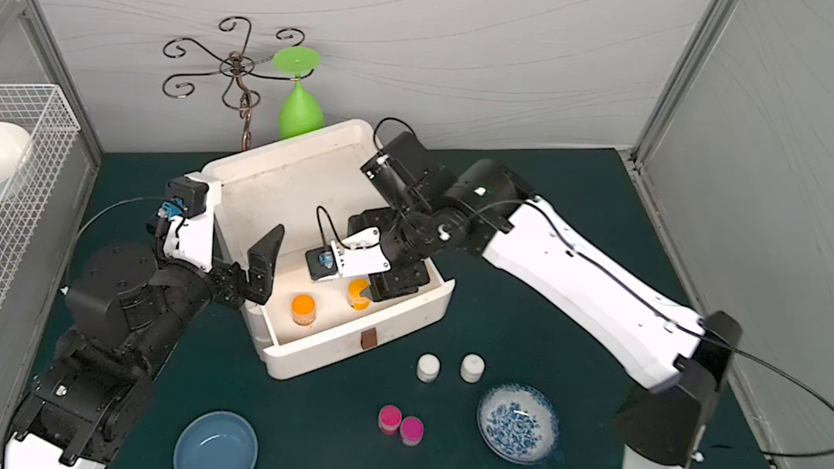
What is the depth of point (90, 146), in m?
1.203
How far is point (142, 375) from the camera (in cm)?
48.5
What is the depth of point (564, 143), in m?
1.237
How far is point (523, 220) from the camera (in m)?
0.514
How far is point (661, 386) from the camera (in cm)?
46.6
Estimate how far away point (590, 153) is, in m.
1.235
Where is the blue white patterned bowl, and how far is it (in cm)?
(519, 426), 86.0 cm
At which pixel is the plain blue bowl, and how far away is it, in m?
(218, 450), 0.806 m
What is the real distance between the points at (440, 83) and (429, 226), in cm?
68.9
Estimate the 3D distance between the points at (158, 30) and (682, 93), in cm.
100.7
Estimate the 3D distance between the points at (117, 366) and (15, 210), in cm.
29.3
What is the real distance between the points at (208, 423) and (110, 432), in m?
0.404
